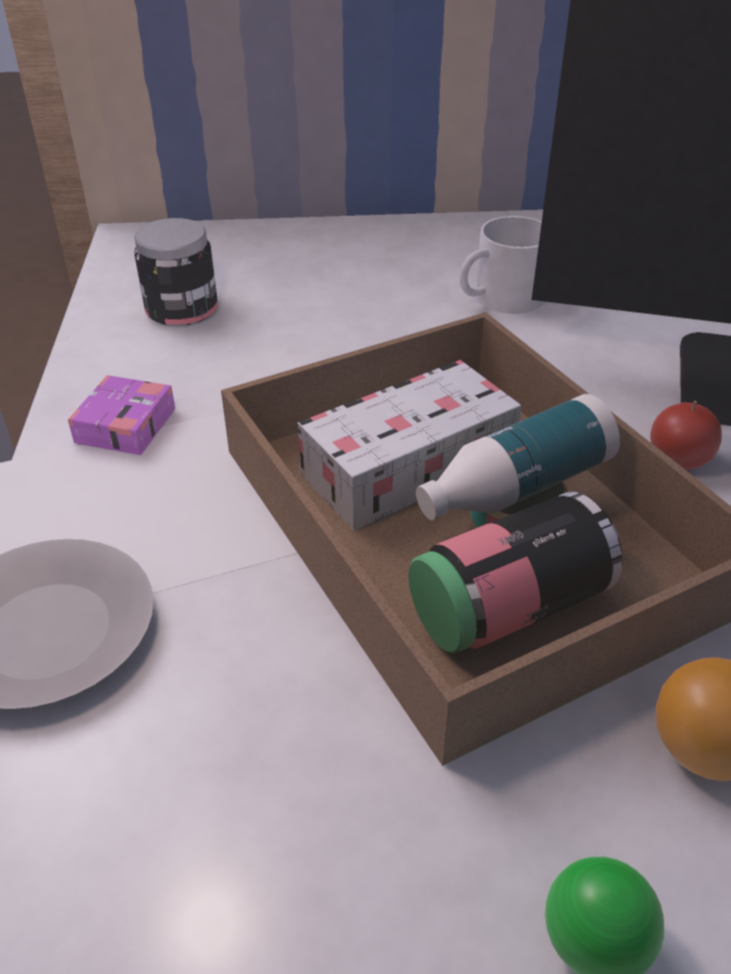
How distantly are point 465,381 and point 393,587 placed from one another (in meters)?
0.231

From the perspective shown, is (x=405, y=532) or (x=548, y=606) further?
(x=405, y=532)

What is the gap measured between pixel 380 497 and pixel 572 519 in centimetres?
18.2

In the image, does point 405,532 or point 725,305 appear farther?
point 725,305

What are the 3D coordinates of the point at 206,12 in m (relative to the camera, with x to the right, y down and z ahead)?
(-0.199, -0.592, 1.126)

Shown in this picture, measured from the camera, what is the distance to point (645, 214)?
89.0 centimetres

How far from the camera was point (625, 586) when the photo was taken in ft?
2.479

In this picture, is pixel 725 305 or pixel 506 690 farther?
pixel 725 305

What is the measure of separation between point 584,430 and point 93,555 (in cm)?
43.0

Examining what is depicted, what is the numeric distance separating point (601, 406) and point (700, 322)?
1.278 feet

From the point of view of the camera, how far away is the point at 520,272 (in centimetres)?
106.4

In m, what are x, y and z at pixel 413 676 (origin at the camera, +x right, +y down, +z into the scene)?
(0.033, 0.132, 0.626)

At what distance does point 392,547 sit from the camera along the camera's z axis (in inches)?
31.17

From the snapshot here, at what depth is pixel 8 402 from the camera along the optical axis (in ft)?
8.199

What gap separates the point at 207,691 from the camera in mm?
681

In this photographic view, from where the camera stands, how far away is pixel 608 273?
0.938 meters

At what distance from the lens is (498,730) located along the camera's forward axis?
0.642 m

